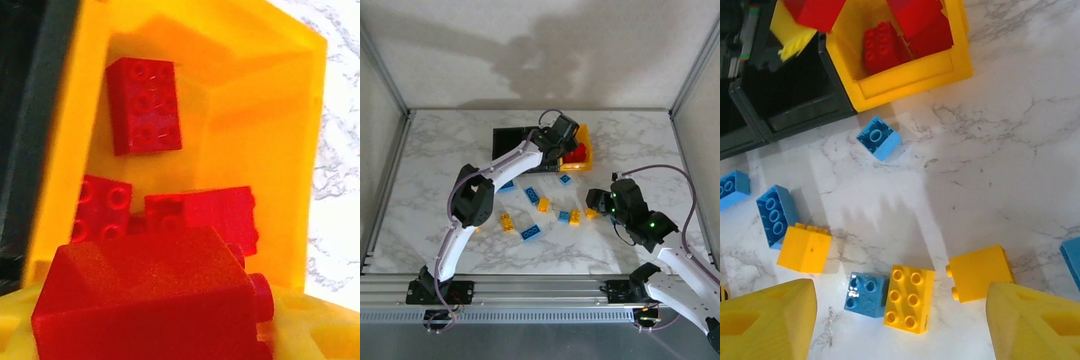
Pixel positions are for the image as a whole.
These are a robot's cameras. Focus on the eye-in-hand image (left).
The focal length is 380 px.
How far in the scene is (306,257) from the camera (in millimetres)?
175

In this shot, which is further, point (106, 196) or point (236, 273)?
point (106, 196)

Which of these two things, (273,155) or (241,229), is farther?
(273,155)

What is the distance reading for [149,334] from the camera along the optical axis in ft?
0.215

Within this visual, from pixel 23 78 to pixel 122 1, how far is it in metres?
0.068

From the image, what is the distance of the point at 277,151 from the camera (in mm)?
189

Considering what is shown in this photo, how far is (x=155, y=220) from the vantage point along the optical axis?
0.559 ft

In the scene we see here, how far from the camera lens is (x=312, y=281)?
0.966ft

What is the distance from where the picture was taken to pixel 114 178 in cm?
20.3

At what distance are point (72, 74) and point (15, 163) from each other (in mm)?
32

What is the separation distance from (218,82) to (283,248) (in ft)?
0.351

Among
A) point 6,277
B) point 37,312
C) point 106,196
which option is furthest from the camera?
point 106,196

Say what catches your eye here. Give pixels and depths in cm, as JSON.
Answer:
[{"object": "yellow-orange container", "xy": [279, 129], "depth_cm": 19.0}, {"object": "red lego", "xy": [144, 327], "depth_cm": 6.5}]

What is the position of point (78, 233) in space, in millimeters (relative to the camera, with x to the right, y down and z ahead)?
(-41, 22, 152)

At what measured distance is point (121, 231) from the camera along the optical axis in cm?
16.1

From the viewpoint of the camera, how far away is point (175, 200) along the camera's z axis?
16.3cm

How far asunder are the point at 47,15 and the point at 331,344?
0.112 meters

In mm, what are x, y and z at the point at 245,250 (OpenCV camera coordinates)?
(29, 31, 169)
